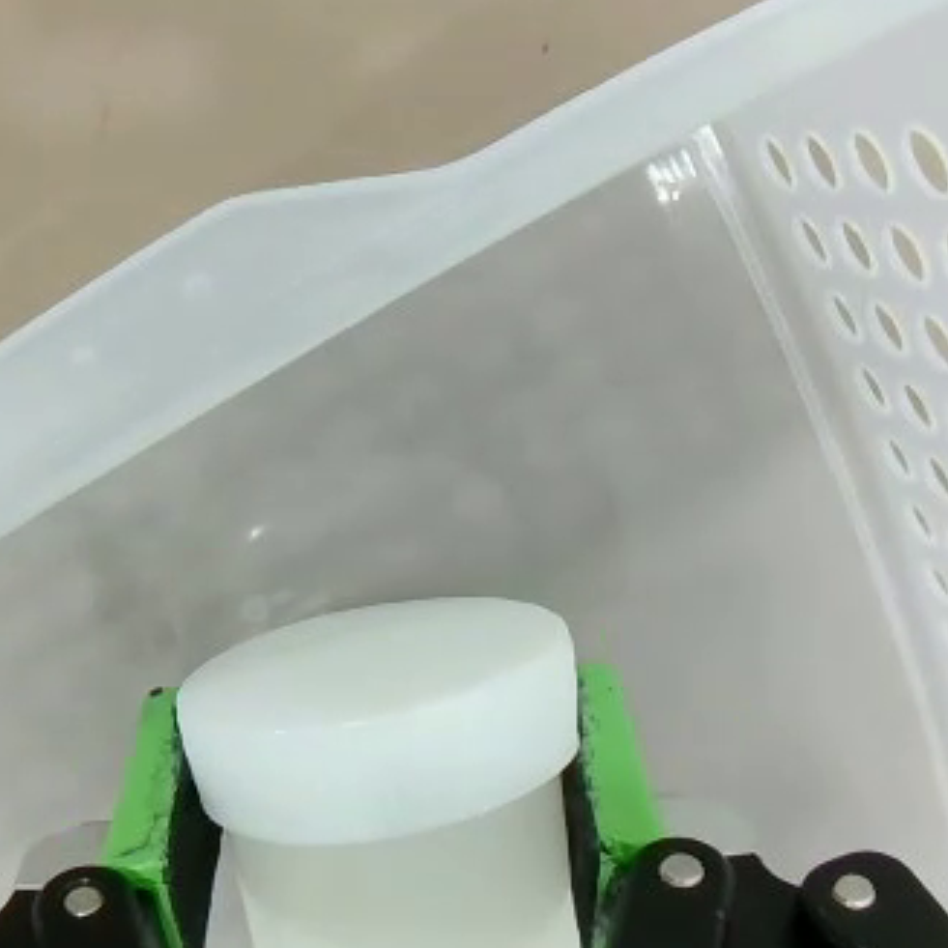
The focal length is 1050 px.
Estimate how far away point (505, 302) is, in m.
0.15
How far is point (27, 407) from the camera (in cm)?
7.7
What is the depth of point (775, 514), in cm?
16.1
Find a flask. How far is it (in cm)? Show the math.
Location: (375, 691)
Edge pixels: (237, 883), (566, 847)
Apparent span = √((566 - 237)² + (883 - 847)²) = 331 px
Actual span ≈ 4.3 cm
Depth = focal length · actual span / apparent span = 1050 · 4.3 / 331 = 13.6 cm
